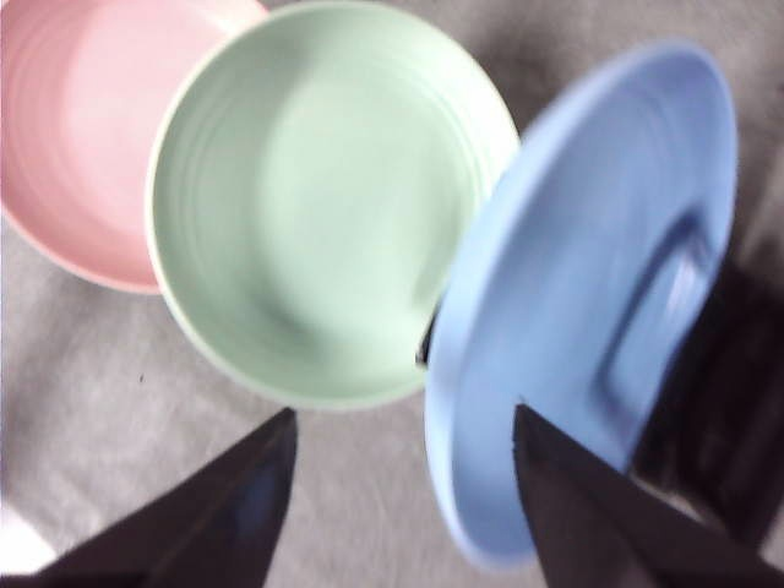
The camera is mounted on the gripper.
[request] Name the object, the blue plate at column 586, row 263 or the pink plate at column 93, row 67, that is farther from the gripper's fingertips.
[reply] the pink plate
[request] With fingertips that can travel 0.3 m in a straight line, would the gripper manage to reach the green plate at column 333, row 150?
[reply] yes
